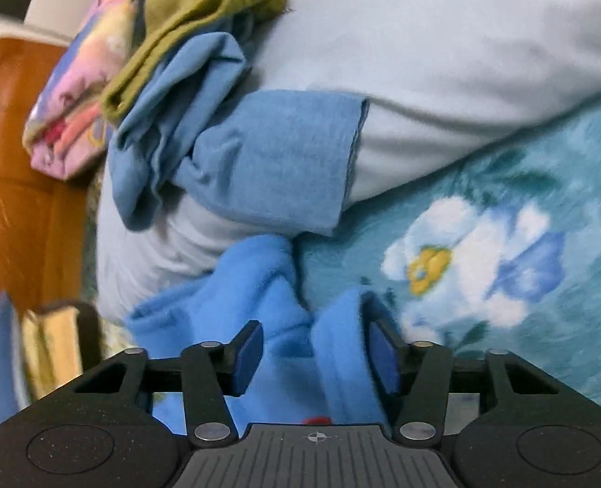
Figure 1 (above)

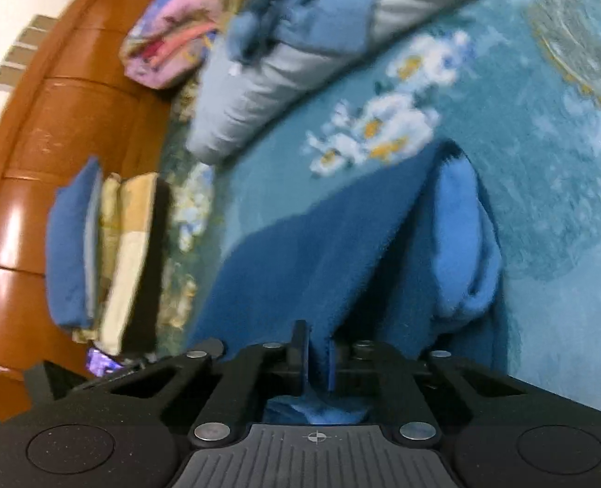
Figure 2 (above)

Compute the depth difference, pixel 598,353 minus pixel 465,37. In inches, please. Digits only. -4.6
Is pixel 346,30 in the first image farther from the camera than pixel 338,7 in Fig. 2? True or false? false
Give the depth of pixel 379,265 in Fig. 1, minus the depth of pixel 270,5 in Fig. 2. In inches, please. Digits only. -6.0
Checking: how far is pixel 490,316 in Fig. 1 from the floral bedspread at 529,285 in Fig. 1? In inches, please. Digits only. 1.0
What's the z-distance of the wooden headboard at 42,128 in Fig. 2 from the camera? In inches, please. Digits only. 32.2
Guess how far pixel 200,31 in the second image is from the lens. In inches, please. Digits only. 34.0
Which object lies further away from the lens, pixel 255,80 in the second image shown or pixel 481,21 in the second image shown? pixel 255,80 in the second image shown
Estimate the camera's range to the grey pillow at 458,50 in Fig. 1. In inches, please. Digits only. 5.2
